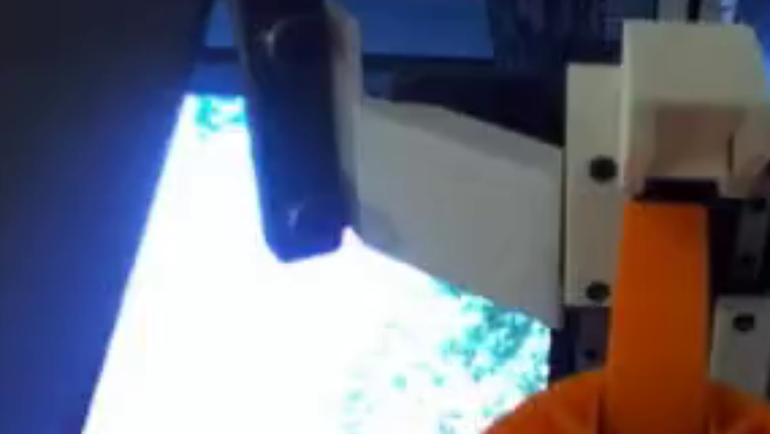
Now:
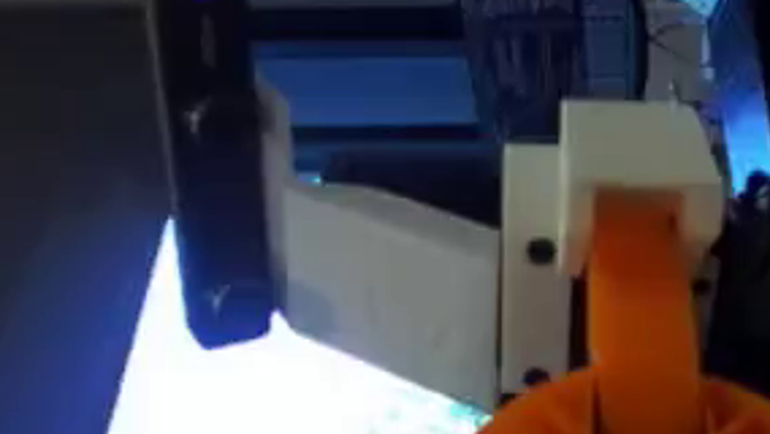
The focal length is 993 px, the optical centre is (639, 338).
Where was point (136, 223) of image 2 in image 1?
[141, 139]
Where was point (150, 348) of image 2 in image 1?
[152, 265]
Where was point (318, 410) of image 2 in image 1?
[319, 336]
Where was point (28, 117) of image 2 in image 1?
[33, 24]
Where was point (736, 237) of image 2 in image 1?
out of view
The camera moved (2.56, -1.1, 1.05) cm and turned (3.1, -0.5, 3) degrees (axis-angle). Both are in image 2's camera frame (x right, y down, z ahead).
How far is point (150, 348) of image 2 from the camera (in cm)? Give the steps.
Same point in image 1: (152, 265)
Lens distortion: small
Without the rotation = (152, 265) rotated by (-3.1, 0.5, -3) degrees = (162, 344)
Disparity in x = 162 - 150 = 12 px
Pixels from centre = 162 - 639 = -477 px
Depth = (focal length * move right - pixels from centre * move ahead) / disparity = (993 * 2.56 - (-477) * 1.05) / 12 = (2542.08 - (-500.85)) / 12 = 3042.93 / 12 = 253.6 cm
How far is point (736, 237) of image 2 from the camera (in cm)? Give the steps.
Same point in image 1: out of view, so can't triangulate
Depth by eye: about 40.0 cm
